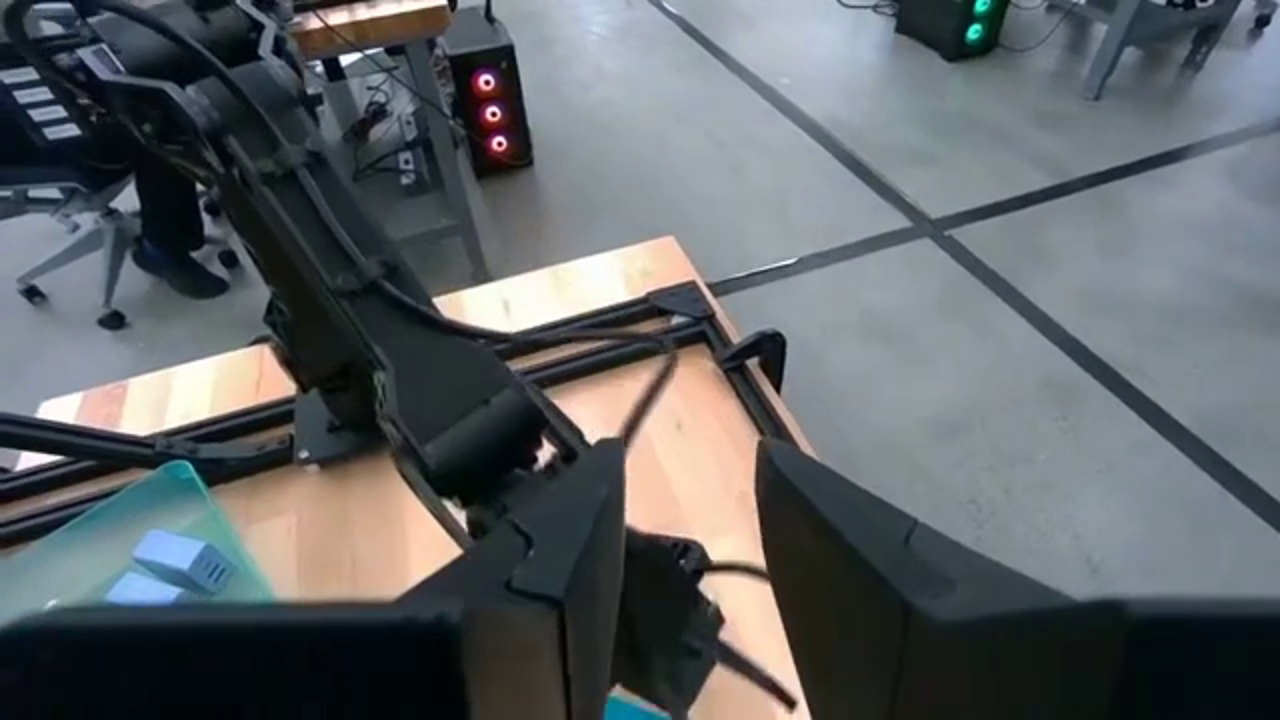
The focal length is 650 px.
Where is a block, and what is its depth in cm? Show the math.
Pixel: (185, 561)
Opposite edges: (138, 544), (228, 577)
Size in the image = √((228 − 138)² + (577 − 544)²) = 96 px
Physical size ≈ 7.5 cm
Depth = focal length × physical size / size in the image = 650 × 7.5 / 96 = 50.8 cm
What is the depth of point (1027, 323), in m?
1.90
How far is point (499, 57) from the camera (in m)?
2.30
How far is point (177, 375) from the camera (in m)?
0.73
